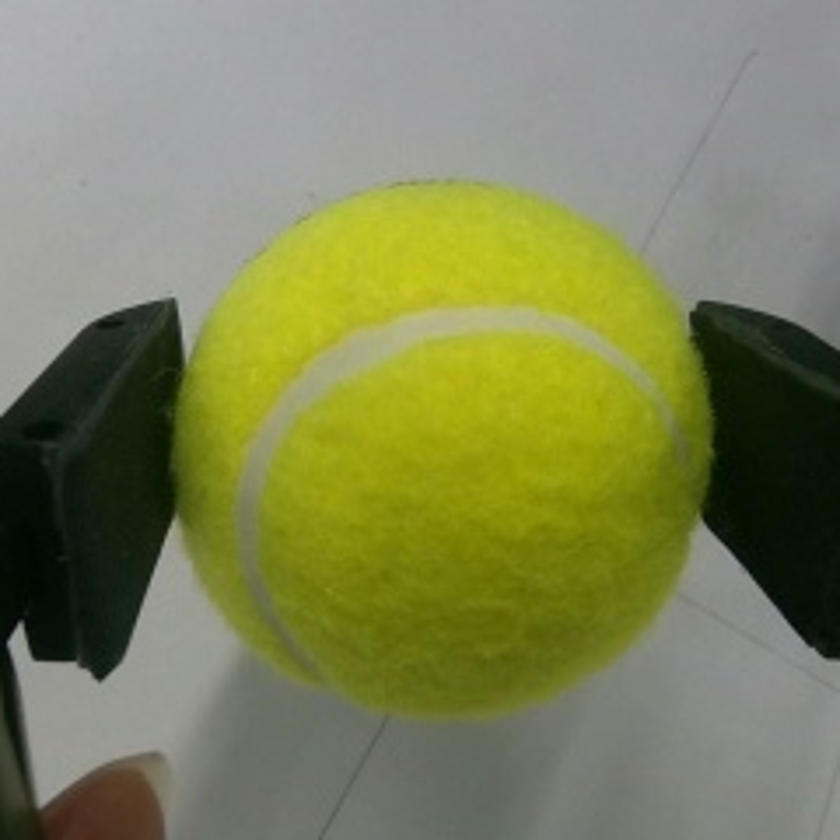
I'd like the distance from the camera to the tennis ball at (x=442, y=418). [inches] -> 3.1 in
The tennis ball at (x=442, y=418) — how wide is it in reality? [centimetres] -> 6.6 cm
